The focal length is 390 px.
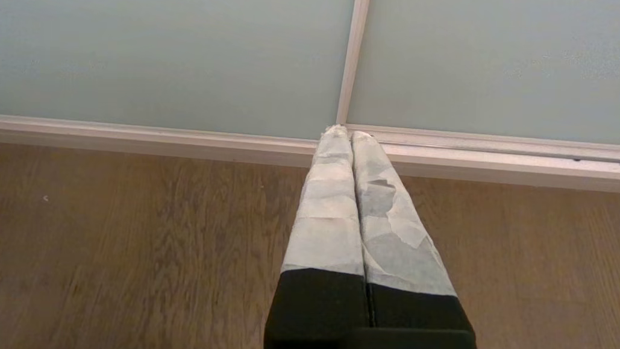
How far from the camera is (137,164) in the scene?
742mm

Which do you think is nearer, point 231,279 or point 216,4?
point 216,4

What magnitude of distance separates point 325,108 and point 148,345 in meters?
0.475

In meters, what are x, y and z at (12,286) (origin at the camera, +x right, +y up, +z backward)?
(-0.495, -0.186, -0.652)

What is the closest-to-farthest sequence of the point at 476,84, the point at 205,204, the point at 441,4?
the point at 441,4 < the point at 476,84 < the point at 205,204

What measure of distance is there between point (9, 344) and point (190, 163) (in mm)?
395

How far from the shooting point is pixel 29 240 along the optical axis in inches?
26.88

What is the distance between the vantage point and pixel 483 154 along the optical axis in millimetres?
750

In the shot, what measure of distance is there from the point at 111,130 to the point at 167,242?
0.249 m

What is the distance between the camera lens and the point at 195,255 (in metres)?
0.676

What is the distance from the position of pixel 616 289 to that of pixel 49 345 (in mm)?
950

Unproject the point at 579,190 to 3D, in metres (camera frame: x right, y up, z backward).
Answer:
(0.542, -0.031, -0.770)

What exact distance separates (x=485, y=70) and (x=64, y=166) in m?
0.754

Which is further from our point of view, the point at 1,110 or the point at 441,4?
the point at 1,110

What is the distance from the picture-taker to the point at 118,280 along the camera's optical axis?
658 millimetres

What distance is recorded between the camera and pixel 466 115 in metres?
0.641

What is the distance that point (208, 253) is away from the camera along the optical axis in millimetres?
677

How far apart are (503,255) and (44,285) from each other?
0.796 m

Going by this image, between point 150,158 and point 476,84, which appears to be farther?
point 150,158

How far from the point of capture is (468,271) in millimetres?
686

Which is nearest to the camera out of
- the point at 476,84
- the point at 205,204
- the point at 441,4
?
the point at 441,4

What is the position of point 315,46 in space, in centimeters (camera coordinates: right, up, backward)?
(0.8, 17.5, -52.5)

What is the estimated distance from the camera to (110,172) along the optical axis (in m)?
0.735
